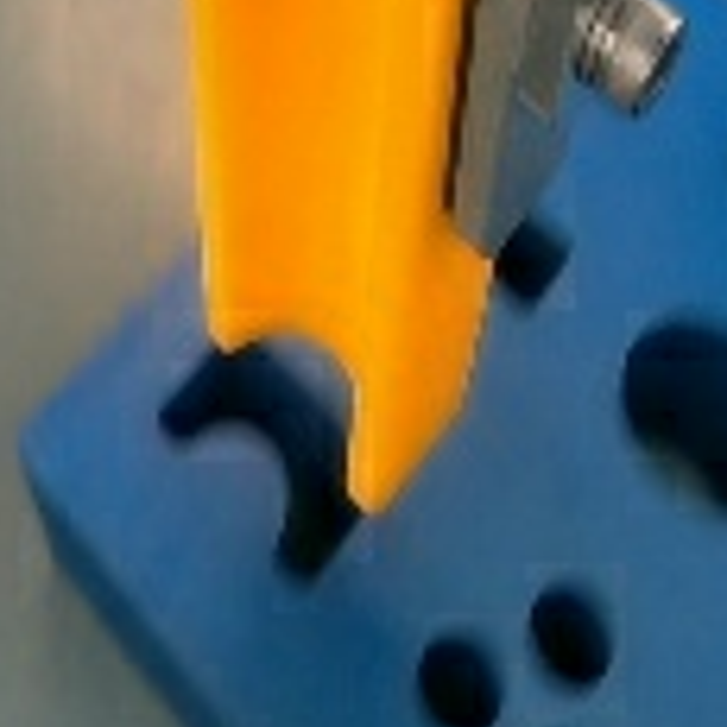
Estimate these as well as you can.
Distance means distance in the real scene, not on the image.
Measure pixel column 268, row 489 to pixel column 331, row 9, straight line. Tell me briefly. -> It comes to 4.3 in.
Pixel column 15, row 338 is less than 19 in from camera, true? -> yes
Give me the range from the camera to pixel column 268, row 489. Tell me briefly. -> 8.9 in or so.
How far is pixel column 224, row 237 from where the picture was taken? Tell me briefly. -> That's 6.5 in.
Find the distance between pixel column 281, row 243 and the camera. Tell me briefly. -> Estimated at 6.6 in.
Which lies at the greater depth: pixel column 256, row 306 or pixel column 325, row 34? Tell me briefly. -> Pixel column 256, row 306 is deeper.
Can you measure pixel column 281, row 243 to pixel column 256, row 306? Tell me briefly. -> It's about 0.5 in.
